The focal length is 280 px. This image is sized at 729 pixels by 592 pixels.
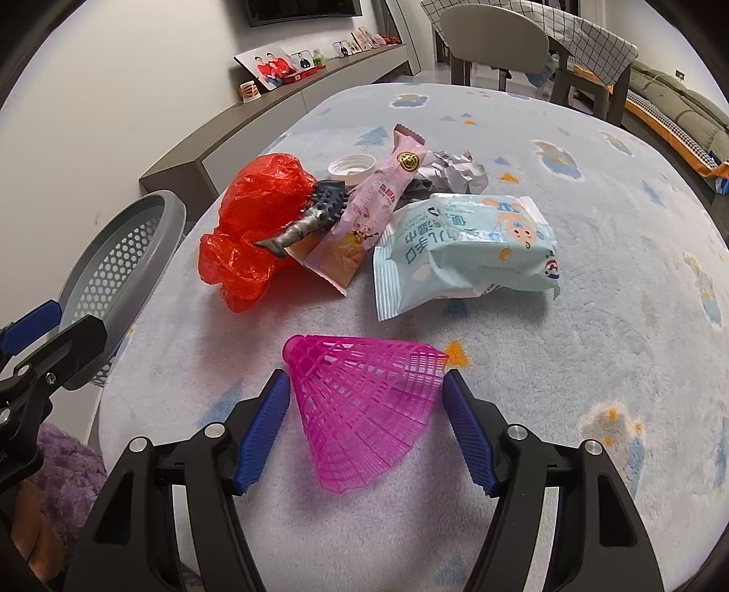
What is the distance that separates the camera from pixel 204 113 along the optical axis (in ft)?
2.339

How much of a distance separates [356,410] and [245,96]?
115.9cm

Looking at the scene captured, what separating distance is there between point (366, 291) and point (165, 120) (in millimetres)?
997

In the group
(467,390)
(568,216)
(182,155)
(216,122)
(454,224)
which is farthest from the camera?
(216,122)

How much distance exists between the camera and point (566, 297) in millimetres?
135

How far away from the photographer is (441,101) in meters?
0.323

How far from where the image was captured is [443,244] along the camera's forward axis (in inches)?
4.56

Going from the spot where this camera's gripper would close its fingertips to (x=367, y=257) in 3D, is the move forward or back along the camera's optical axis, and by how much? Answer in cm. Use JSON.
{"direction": "forward", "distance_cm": 3.8}

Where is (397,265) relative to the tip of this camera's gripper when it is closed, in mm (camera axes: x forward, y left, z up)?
(6, -15, 59)

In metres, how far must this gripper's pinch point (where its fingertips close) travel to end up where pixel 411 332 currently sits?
0.035

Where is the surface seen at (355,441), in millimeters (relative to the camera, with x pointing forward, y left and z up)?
(109, 5, -55)

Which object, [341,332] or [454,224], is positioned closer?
[454,224]

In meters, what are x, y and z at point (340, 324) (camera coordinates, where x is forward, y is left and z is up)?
(0.147, 0.013, -0.007)

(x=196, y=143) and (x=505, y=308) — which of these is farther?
(x=196, y=143)

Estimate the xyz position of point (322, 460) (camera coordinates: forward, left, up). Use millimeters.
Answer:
(107, 19, -64)

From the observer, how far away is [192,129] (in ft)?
2.277

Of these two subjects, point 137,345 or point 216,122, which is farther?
point 216,122

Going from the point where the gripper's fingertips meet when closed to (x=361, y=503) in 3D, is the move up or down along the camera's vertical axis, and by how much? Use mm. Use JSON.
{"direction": "down", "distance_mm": 45}

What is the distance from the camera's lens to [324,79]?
2.845 feet

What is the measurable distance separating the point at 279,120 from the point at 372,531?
994 millimetres

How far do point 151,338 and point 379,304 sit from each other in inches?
6.62

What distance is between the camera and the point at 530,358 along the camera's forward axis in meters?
0.121

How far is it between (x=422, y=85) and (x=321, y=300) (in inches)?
19.22

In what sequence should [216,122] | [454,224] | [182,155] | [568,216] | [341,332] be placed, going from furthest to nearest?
1. [216,122]
2. [182,155]
3. [568,216]
4. [341,332]
5. [454,224]

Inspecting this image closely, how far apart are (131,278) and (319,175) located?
0.622 ft

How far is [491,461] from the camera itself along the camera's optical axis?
2.55 inches

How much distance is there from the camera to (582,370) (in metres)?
0.111
